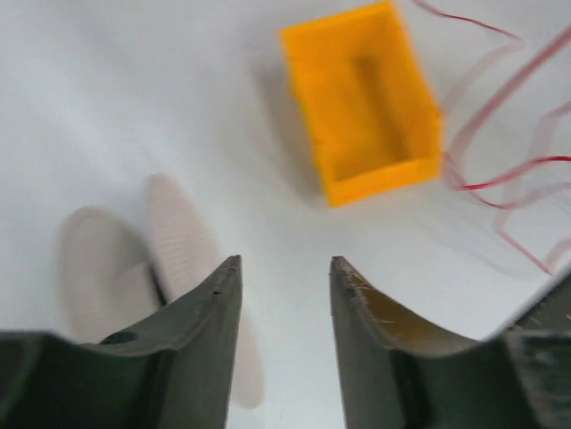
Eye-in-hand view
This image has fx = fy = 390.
### Quick one: depth of the point at (548, 244)?
(A) 144 millimetres
(B) 241 millimetres
(C) 86 millimetres
(D) 404 millimetres
D

### What distance is there between the point at (164, 133) and the point at (548, 244)?
(A) 98 millimetres
(B) 443 millimetres
(C) 941 millimetres
(D) 209 millimetres
B

### Is the separation between the point at (164, 133) and the camera under 890 millimetres?
(A) Yes
(B) No
A

### distance the point at (556, 316) and the point at (532, 228)
(A) 93 millimetres
(B) 56 millimetres
A

### If I'm looking through this camera, how far away is the point at (516, 55)?
(A) 444 millimetres
(B) 163 millimetres
(C) 269 millimetres
(D) 99 millimetres
A

### Find the distance between the point at (556, 316) and the camera.
(A) 670 millimetres
(B) 224 millimetres
(C) 388 millimetres
(D) 130 millimetres
C

